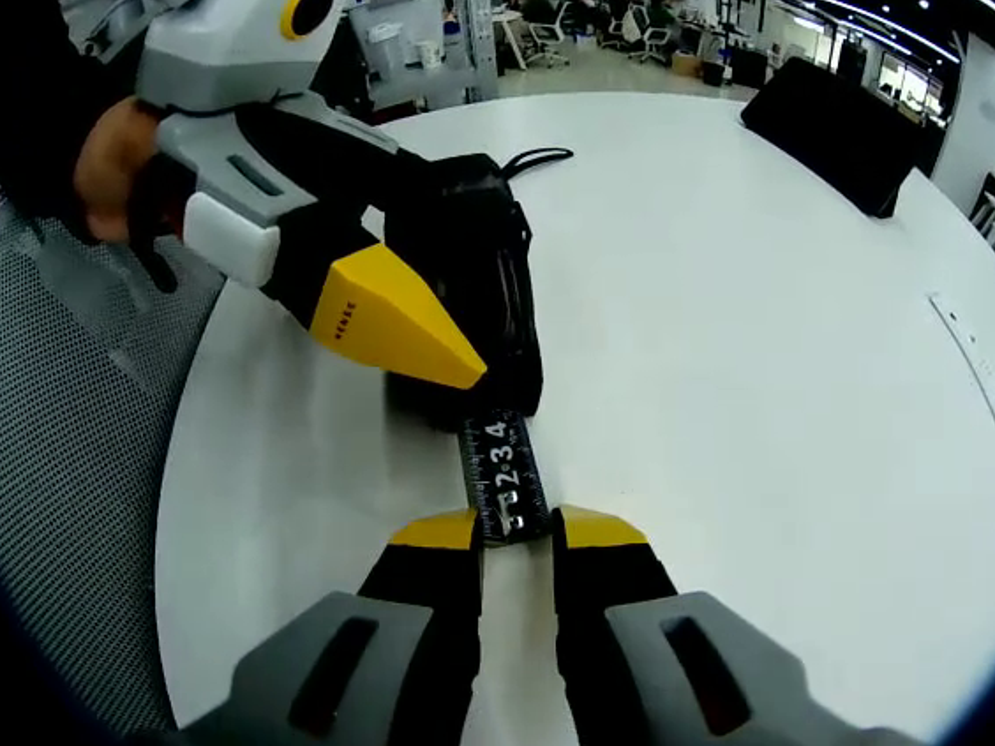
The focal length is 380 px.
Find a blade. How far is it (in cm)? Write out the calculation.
Pixel: (503, 468)
Edge pixels: (466, 489), (536, 470)
Span in the image = √((536 - 466)² + (489 - 470)²) = 73 px
Actual span ≈ 2.5 cm
Distance from the camera = focal length · actual span / span in the image = 380 · 2.5 / 73 = 13.0 cm
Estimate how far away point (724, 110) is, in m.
0.396
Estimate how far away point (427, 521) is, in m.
0.094
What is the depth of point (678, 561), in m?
0.106
